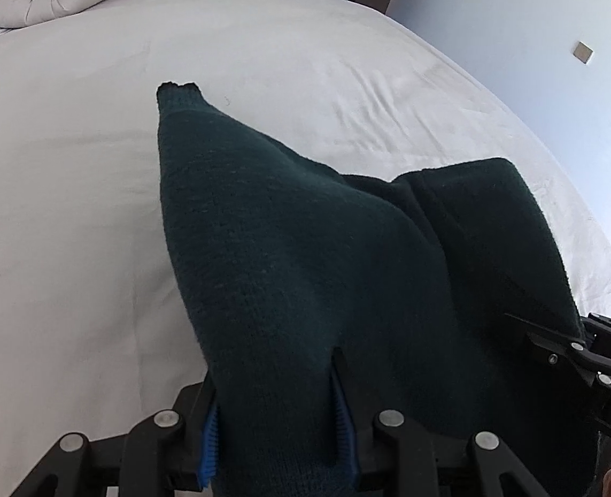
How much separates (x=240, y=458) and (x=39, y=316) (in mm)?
171

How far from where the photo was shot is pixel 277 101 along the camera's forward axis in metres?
0.382

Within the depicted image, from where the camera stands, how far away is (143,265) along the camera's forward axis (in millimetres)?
202

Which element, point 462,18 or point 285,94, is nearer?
point 285,94

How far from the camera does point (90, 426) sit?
0.131m

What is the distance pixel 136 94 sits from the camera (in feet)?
1.076

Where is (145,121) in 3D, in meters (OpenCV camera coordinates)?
(-0.166, -0.138, 0.300)

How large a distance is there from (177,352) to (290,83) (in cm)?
38.7

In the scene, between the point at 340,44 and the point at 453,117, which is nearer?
the point at 453,117

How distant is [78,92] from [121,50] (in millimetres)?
158

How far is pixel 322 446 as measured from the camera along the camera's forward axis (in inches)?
3.40

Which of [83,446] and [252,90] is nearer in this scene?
[83,446]

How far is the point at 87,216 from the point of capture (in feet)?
0.696

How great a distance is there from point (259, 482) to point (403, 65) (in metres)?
0.763

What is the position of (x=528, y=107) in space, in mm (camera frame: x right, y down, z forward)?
(1069, -679, 1186)

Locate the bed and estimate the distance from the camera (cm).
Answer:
(10, 232), 18.2 cm

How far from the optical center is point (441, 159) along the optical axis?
15.58 inches

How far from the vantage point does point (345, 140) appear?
1.190 feet
